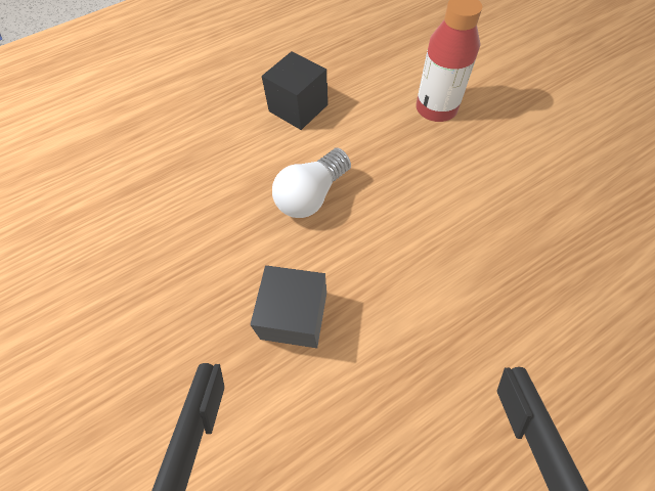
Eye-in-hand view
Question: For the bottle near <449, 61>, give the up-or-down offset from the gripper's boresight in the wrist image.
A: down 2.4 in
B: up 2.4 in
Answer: B

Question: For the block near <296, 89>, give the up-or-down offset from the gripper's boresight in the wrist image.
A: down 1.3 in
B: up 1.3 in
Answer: B

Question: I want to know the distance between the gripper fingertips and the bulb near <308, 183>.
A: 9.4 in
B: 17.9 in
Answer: A

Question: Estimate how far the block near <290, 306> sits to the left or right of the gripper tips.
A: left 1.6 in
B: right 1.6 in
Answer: A

